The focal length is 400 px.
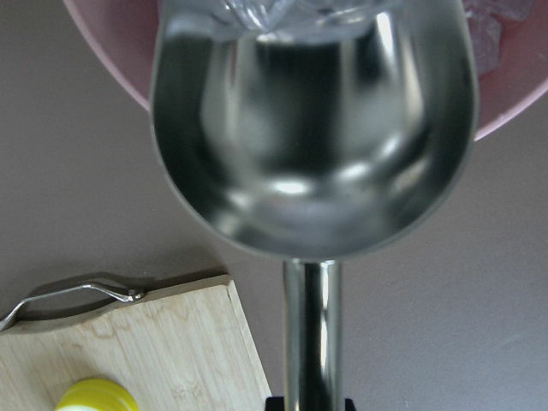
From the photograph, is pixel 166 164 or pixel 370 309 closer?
pixel 166 164

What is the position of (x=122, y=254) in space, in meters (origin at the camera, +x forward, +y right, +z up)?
(0.269, -0.104, -0.034)

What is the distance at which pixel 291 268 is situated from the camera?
0.105m

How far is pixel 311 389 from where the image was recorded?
0.099 metres

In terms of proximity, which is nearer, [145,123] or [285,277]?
[285,277]

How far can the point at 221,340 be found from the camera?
0.263m

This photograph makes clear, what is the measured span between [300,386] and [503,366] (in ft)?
0.791

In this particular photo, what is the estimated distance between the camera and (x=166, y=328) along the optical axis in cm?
26.3

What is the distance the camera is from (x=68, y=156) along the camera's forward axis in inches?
9.97

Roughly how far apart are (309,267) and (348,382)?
21.8 centimetres

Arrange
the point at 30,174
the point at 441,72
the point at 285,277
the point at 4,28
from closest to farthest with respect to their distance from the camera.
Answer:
1. the point at 285,277
2. the point at 441,72
3. the point at 4,28
4. the point at 30,174

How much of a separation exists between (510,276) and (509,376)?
77 mm

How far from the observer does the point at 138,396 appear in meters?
0.279

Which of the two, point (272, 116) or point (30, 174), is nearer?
point (272, 116)

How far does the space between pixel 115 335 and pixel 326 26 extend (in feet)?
0.773

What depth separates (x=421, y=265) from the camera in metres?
0.258

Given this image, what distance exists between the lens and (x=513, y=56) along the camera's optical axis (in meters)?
0.150

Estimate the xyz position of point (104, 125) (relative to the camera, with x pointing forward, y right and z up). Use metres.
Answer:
(0.247, -0.107, 0.049)

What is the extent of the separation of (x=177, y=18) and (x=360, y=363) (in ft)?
0.812

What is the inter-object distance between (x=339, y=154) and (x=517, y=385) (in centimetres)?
25.9

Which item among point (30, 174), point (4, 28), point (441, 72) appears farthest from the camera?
point (30, 174)

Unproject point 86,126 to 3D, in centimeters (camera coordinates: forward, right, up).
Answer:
(24.7, -11.8, 4.9)

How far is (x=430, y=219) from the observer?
24.9 centimetres
